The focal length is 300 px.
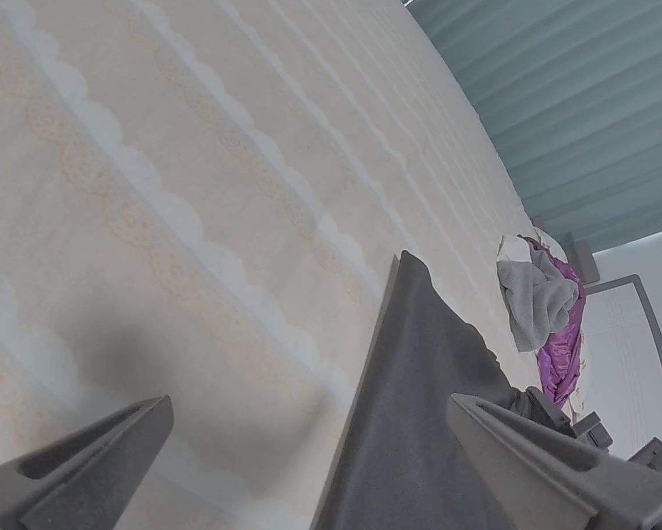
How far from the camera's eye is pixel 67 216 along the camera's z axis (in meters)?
0.087

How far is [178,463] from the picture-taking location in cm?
9.2

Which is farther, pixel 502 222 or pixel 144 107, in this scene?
pixel 502 222

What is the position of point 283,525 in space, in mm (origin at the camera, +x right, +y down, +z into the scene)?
(-20, 121, 112)

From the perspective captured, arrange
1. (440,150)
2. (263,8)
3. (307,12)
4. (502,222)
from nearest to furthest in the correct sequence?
(263,8) → (307,12) → (440,150) → (502,222)

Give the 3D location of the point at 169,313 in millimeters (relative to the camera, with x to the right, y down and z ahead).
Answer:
(-64, 20, 109)

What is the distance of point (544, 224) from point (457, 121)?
1331mm

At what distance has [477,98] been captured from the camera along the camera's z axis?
4.268 ft

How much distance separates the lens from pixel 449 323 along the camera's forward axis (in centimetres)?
24.7

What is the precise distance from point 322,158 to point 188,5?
0.151m

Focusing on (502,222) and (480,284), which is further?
(502,222)

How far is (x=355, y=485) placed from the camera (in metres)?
0.133

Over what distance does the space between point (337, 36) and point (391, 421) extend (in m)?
0.392

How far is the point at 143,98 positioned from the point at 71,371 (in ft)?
0.421

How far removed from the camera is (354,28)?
14.07 inches

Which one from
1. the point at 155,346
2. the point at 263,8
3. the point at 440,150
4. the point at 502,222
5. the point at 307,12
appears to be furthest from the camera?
the point at 502,222

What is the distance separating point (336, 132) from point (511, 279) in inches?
15.52

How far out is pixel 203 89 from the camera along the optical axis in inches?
5.89

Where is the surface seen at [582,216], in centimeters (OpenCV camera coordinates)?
(146.3, -26.8, 143.7)

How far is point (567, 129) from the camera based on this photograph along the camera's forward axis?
119.0 centimetres

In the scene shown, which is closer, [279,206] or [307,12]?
[279,206]

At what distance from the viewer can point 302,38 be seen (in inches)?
9.54

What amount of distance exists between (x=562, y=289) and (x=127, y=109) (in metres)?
0.617
